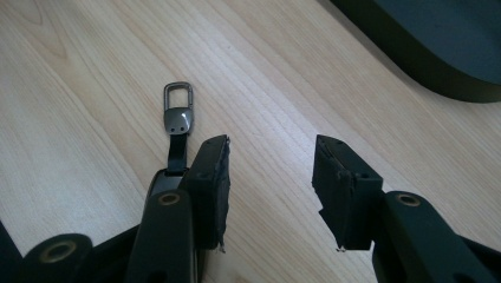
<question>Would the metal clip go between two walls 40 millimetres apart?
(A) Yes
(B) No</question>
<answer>(A) Yes</answer>
